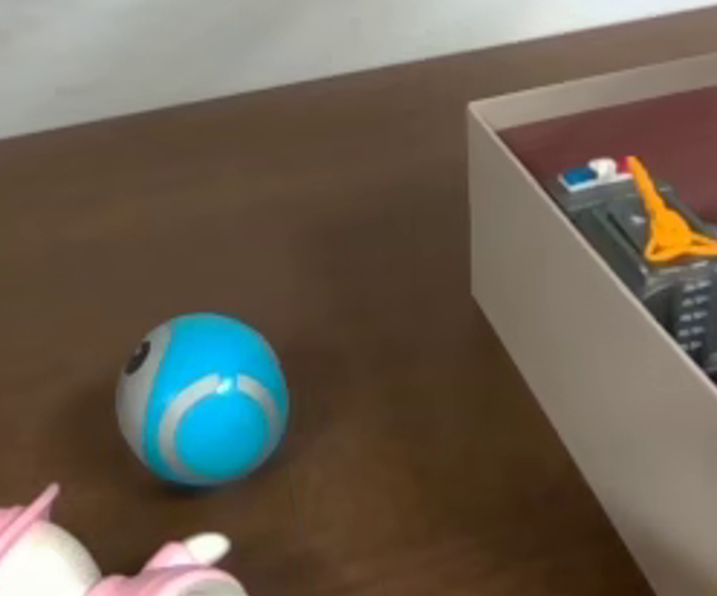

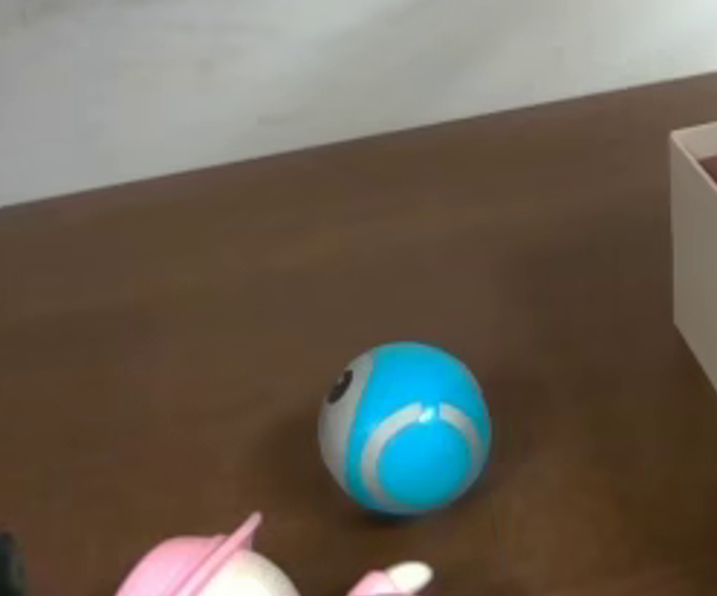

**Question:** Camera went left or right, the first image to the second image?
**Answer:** left

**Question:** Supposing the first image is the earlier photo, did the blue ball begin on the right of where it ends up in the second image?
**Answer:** no

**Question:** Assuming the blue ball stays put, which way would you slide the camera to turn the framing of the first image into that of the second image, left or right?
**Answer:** left

